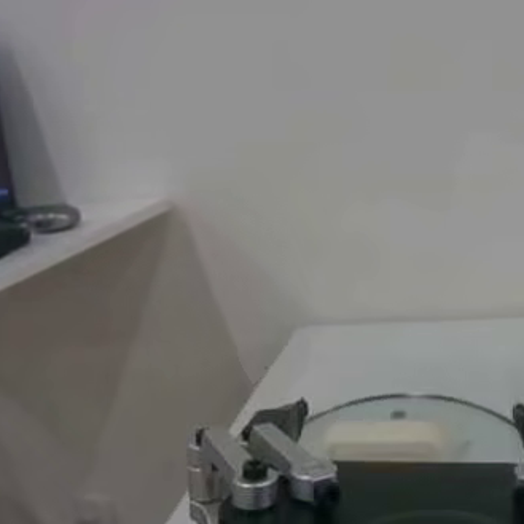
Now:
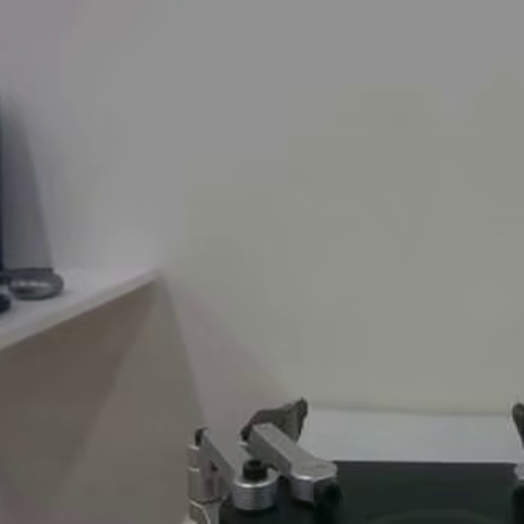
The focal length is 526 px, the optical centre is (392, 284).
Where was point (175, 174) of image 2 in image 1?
[178, 95]
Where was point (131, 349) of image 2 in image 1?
[154, 281]
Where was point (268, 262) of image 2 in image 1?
[281, 179]
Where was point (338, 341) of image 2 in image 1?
[359, 255]
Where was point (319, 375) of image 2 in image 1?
[343, 290]
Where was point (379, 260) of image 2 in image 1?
[395, 166]
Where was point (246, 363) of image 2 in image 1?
[269, 286]
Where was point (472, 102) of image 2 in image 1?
out of view
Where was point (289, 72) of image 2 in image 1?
out of view
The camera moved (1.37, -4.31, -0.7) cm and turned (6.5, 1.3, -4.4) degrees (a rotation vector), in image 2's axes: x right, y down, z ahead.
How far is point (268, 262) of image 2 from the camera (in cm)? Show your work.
Same point in image 1: (281, 179)
Lens distortion: small
Without the rotation = (281, 179) rotated by (-6.5, -1.3, 4.4) degrees = (276, 231)
Disparity in y = 231 − 262 = -31 px
Pixels from centre = 231 − 284 = -53 px
Depth = (focal length × move down − pixels from centre × move ahead) ÷ disparity = (526 × (-4.31) − (-53) × (-0.7)) ÷ (-31) = (-2267.06 − 37.1) ÷ (-31) = -2304.16 ÷ (-31) = 74.3 cm
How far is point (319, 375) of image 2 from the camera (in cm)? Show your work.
Same point in image 1: (343, 290)
Lens distortion: small
Without the rotation = (343, 290) rotated by (-6.5, -1.3, 4.4) degrees = (328, 346)
Disparity in y = 346 − 375 = -29 px
Pixels from centre = 346 − 284 = 62 px
Depth = (focal length × move down − pixels from centre × move ahead) ÷ disparity = (526 × (-4.31) − 62 × (-0.7)) ÷ (-29) = (-2267.06 − (-43.4)) ÷ (-29) = -2223.66 ÷ (-29) = 76.7 cm
